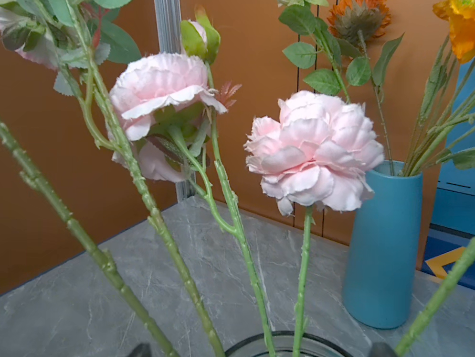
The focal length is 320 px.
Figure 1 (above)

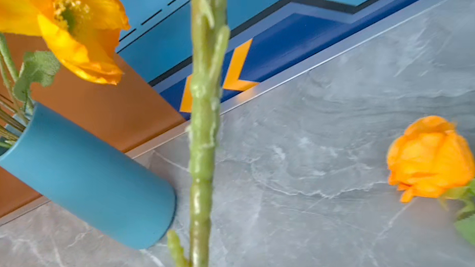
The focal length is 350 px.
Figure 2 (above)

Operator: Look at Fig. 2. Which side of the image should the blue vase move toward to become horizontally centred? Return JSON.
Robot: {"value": "right"}
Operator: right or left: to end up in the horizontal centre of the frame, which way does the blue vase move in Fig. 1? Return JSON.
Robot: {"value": "left"}
